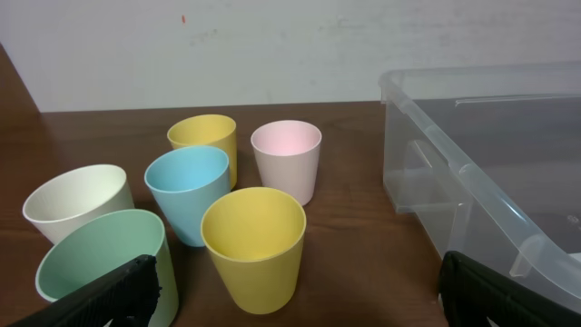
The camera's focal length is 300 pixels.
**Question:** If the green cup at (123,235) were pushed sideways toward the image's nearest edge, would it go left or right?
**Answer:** Left

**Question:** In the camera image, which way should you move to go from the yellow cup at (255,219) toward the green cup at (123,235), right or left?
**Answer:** Left

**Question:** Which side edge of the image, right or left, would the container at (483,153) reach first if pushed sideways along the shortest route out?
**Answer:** Right

